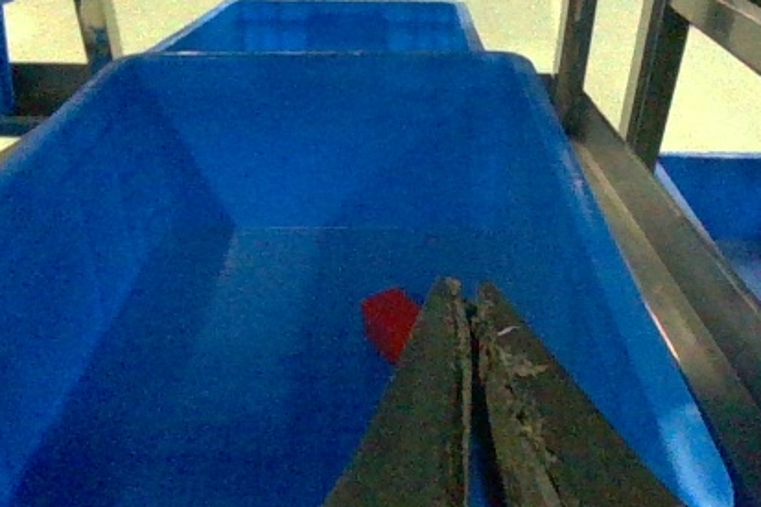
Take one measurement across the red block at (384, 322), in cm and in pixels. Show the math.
Actual span ≈ 4.4 cm
Opposite edges: (373, 344), (401, 289)
Span in the image = √((401 - 373)² + (344 - 289)²) = 62 px
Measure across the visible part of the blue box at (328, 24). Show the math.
Actual span ≈ 33.0 cm
Opposite edges: (190, 24), (472, 24)
Span in the image = 472 - 190 = 282 px
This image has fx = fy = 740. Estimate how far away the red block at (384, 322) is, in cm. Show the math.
Depth = focal length × actual span / span in the image = 740 × 4.4 / 62 = 52.5 cm
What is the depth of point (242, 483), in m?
0.425
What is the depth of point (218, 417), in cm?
46.9
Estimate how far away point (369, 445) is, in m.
0.071
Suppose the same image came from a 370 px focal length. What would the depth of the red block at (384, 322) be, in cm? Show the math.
Depth = focal length × actual span / span in the image = 370 × 4.4 / 62 = 26.3 cm
